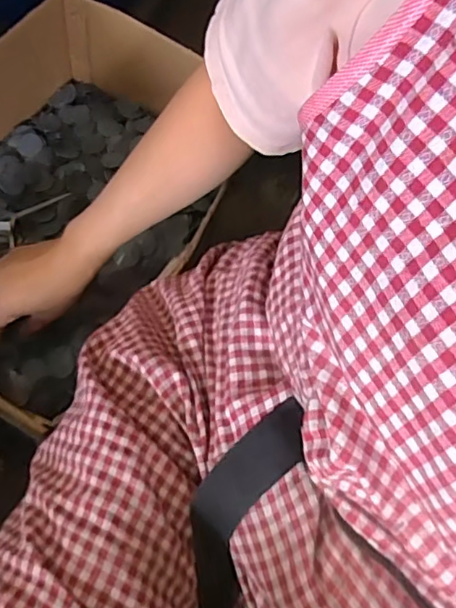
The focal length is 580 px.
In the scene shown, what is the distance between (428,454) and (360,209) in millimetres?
90

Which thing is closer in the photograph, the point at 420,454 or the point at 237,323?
the point at 420,454

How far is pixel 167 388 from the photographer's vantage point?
1.287 feet

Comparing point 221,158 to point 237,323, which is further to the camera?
point 221,158

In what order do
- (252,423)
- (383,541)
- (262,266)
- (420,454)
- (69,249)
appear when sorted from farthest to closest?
(69,249)
(262,266)
(252,423)
(383,541)
(420,454)

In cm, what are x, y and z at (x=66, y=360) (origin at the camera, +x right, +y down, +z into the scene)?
(-16.9, 5.5, 60.4)

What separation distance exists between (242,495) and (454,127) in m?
0.24

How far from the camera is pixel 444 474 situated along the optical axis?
21.7 cm

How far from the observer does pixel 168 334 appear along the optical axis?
44.3 cm

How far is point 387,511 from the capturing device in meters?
0.28

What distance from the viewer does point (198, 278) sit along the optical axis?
45.9cm

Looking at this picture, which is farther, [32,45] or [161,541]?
[32,45]

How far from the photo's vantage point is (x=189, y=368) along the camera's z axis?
1.334 ft

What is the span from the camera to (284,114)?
0.954 ft

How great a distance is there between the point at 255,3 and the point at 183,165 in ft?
0.64

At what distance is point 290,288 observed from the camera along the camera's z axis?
34.1 centimetres

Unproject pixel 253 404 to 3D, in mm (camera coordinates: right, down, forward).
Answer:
(14, 57, 359)

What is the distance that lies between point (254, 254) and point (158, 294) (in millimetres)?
103

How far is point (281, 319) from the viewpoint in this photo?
34.5 cm

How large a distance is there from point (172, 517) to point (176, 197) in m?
0.25

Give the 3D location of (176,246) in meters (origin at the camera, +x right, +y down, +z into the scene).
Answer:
(-0.061, -0.070, 0.671)

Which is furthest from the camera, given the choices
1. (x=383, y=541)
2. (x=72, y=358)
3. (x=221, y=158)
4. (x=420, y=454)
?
(x=72, y=358)

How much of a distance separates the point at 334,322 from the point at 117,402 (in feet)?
0.69
